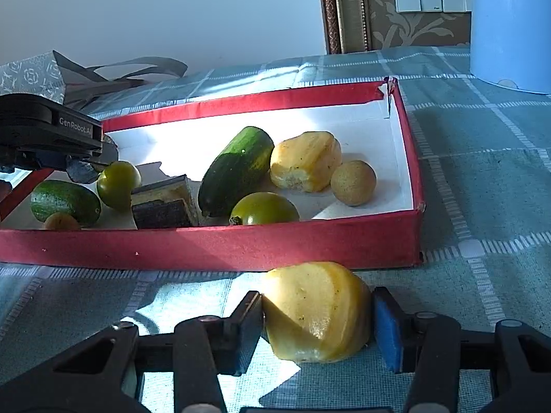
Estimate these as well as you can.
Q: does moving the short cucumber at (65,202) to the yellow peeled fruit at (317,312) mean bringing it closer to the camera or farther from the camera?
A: closer
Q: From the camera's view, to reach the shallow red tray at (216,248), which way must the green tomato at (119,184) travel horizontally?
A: right
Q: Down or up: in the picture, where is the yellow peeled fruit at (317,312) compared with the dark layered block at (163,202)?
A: down
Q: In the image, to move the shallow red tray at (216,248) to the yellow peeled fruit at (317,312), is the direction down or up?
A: down
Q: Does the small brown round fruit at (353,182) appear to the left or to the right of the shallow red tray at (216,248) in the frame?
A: right
